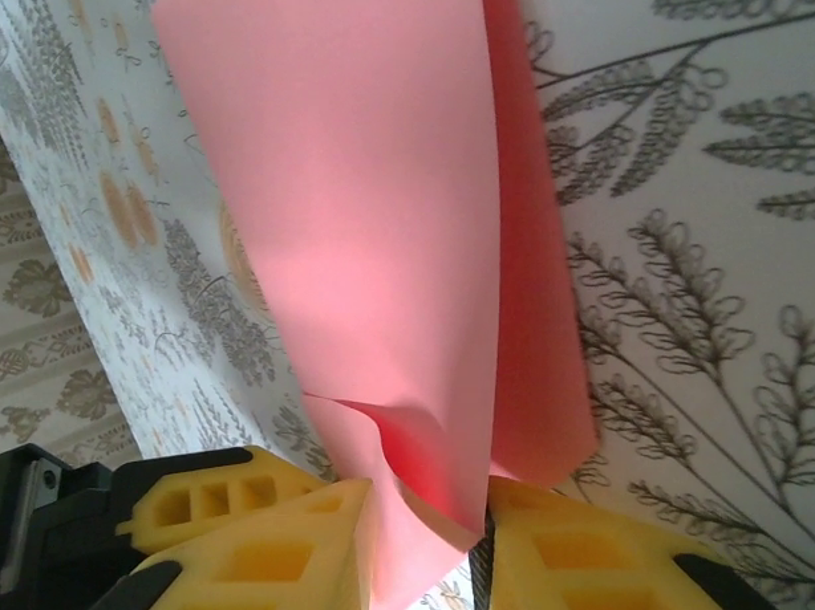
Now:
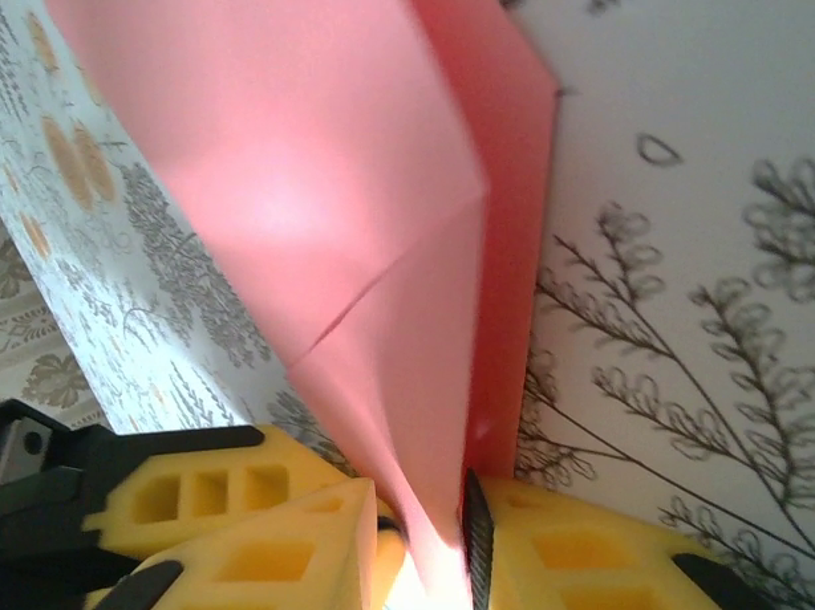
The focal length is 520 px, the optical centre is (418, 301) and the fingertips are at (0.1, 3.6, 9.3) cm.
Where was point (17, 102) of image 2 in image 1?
[80, 158]
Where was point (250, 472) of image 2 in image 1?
[244, 483]
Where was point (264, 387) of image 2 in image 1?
[270, 403]
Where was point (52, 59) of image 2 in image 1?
[115, 133]
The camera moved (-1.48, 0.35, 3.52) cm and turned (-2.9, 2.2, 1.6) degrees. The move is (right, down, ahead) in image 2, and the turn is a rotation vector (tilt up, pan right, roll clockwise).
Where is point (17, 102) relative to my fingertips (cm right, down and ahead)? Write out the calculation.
Match in image 1: (80, 158)
Lens distortion: small
Without the rotation = (80, 158) rotated by (2.9, -2.2, -1.6) degrees = (41, 135)
Disparity in y = 135 - 102 = 33 px
Pixels from centre = 135 - 301 = -166 px
Depth = (focal length · move down - pixels from centre · move ahead) / disparity = (520 · 0.35 - (-166) · 3.52) / 33 = (182 - (-584.32)) / 33 = 766.32 / 33 = 23.2 cm
Right of the camera ≈ -18.1 cm
Down from the camera ≈ -9.0 cm
From the fingertips = (right, down, depth) - fingertips = (-18.1, -9.0, 23.2) - (0.1, 3.6, 9.3) = (-18.2, -12.6, 13.9) cm
If I closed now, would that point be between the fingertips? no
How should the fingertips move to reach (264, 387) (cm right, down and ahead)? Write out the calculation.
Match in image 1: (270, 403)
Lens distortion: small
Without the rotation = (270, 403) rotated by (2.9, -2.2, -1.6) degrees = (252, 381)
Disparity in x = 252 - 264 = -12 px
Pixels from centre = 252 - 418 = -166 px
Depth = (focal length · move right - pixels from centre · move ahead) / disparity = (520 · (-1.48) - (-166) · 3.52) / (-12) = (-769.6 - (-584.32)) / (-12) = -185.28 / (-12) = 15.4 cm
Right of the camera = (x - centre x) · depth / focal length = (264 - 418) · 15.4 / 520 = -4.6 cm
Down from the camera = (y - centre y) · depth / focal length = (387 - 301) · 15.4 / 520 = 2.5 cm
From the fingertips = (right, down, depth) - fingertips = (-4.6, 2.5, 15.4) - (0.1, 3.6, 9.3) = (-4.7, -1.1, 6.1) cm
If I closed now, would that point be between the fingertips? no
